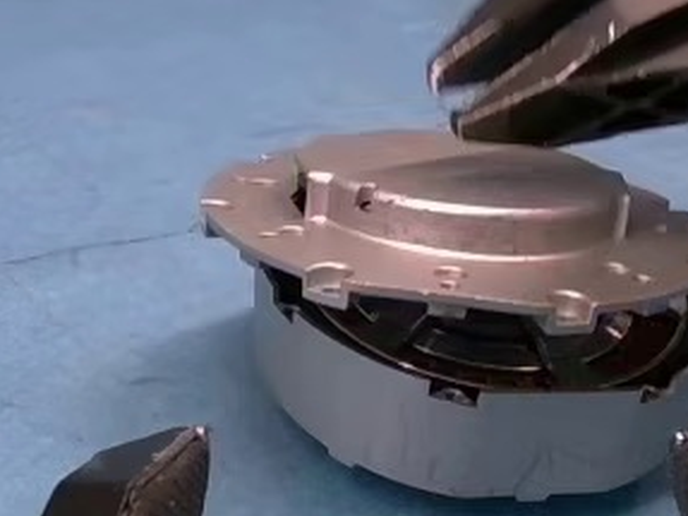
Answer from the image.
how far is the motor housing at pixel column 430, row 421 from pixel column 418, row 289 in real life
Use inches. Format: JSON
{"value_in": 0.9}
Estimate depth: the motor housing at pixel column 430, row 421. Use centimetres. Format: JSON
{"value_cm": 15.5}
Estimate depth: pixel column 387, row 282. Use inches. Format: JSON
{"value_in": 5.9}
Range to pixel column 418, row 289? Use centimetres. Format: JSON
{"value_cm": 14.9}
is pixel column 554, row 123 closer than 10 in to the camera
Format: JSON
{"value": true}
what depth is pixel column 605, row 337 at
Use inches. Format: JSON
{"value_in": 6.6}
